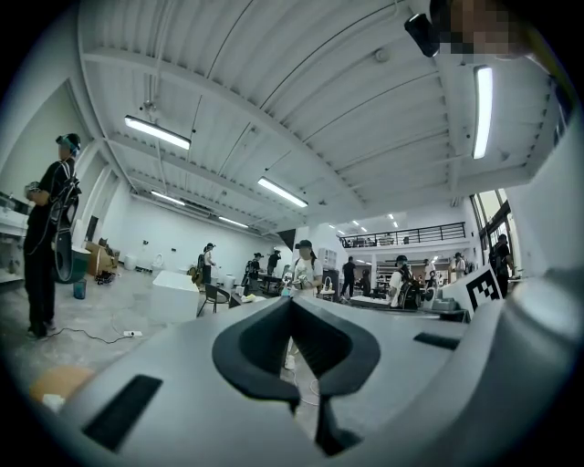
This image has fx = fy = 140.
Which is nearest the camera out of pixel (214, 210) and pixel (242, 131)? pixel (242, 131)
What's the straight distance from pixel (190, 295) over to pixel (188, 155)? 8.4 feet
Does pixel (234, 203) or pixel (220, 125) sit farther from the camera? pixel (234, 203)
